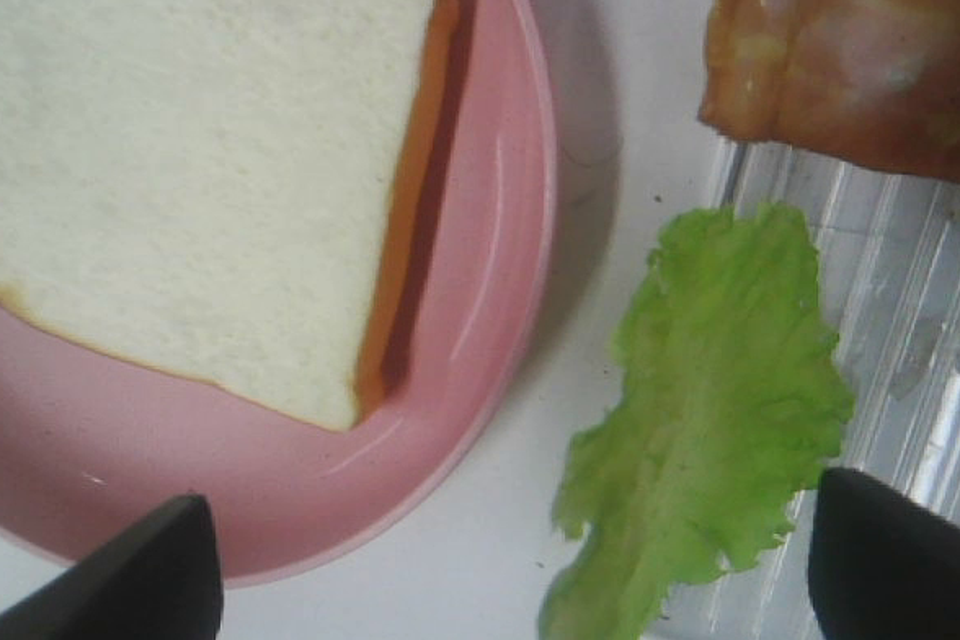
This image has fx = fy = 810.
**Question:** How far do the arm's fingertips sit from the plate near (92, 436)? Roughly is fine.
**Answer:** The plate is 0.17 m away.

